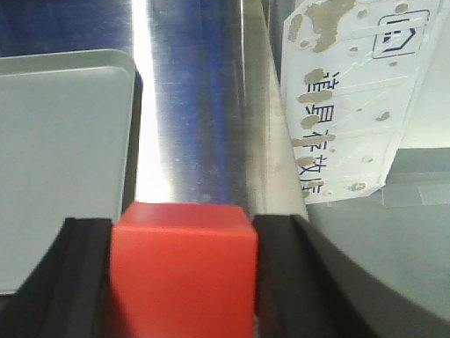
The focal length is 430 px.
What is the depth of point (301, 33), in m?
0.817
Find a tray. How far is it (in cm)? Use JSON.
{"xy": [6, 170], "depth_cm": 36.4}
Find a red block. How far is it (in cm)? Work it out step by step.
Location: (184, 271)
Edges: (110, 278), (256, 278)
Apparent size = 256 - 110 = 146 px
Actual size ≈ 3.2 cm
Distance from the camera = focal length · actual size / apparent size = 430 · 3.2 / 146 = 9.4 cm
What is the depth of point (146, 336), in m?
0.096
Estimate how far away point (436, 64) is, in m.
0.915
